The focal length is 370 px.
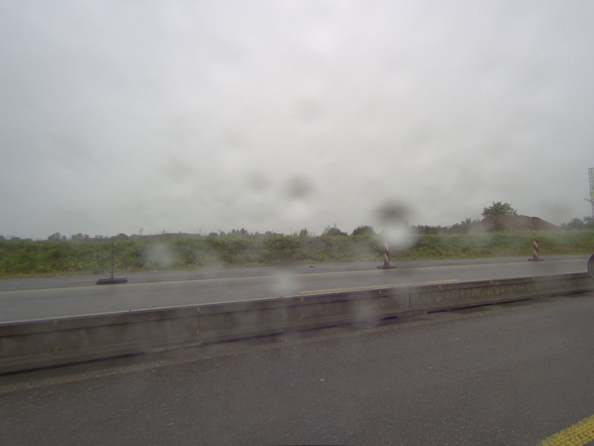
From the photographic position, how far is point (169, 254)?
62.9ft

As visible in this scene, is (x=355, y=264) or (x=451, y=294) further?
(x=355, y=264)

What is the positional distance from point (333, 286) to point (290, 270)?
4156mm

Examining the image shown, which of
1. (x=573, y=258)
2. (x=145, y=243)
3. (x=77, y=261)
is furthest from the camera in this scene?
(x=145, y=243)

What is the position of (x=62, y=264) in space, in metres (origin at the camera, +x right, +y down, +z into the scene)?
(-10.40, 1.76, 16.71)

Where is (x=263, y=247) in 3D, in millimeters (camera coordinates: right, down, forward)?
(-1999, 1392, 21823)

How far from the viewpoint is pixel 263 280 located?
10593 mm

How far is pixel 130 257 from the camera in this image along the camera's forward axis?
17101mm

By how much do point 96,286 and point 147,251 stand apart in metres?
9.97

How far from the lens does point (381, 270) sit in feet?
51.0

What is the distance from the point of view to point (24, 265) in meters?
16.2

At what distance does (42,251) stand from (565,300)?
19.5 meters

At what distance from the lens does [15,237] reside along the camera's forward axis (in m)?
18.4

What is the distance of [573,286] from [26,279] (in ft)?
47.2

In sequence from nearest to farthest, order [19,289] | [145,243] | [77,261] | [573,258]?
[573,258]
[19,289]
[77,261]
[145,243]

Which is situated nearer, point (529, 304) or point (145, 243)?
point (529, 304)

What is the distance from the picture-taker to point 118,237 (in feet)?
72.6

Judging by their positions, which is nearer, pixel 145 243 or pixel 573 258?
pixel 573 258

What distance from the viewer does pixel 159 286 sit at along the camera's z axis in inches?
368

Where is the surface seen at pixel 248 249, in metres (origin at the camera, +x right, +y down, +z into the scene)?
(-2.79, 1.47, 21.40)

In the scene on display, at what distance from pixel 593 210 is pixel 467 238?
86.3 feet

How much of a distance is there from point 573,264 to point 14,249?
20.6 meters

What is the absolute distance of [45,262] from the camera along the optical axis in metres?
15.9
